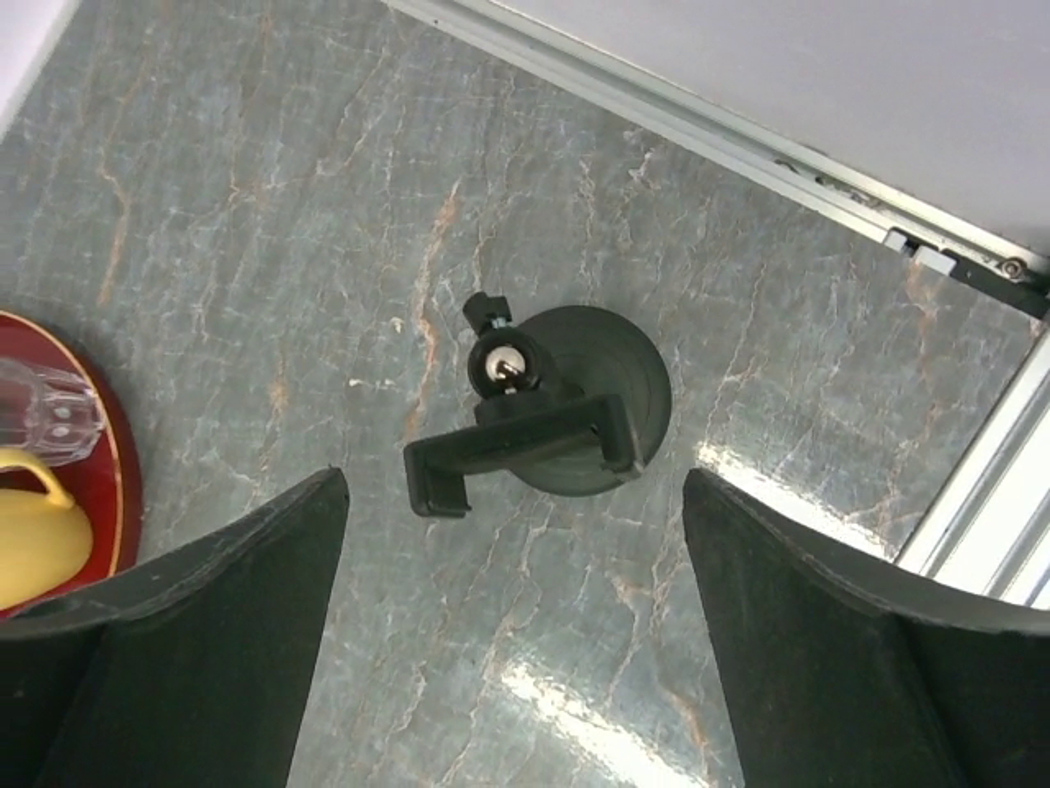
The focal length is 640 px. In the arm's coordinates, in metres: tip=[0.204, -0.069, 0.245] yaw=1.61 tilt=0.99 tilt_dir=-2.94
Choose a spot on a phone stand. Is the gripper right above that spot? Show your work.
Phone stand: pixel (552, 419)
Where the gripper would land: (613, 473)
Offset right in the picture ~ 0.000 m
Offset up in the picture ~ 0.018 m
Picture right, in the arm's axes = (cos(yaw), sin(yaw)) = (cos(1.61), sin(1.61)) = (-0.039, 0.999)
Picture up, in the arm's axes = (-sin(yaw), cos(yaw)) = (-0.999, -0.039)
Move = offset right * picture right + offset up * picture up = 0.000 * (-0.039, 0.999) + 0.018 * (-0.999, -0.039) = (-0.018, -0.001) m
New position = tip + move = (0.204, -0.069) + (-0.018, -0.001) = (0.186, -0.070) m
Distance to move = sqrt((-0.018)**2 + (-0.001)**2) = 0.018 m
Lined up (within 0.02 m)? 0.018 < 0.02, so yes
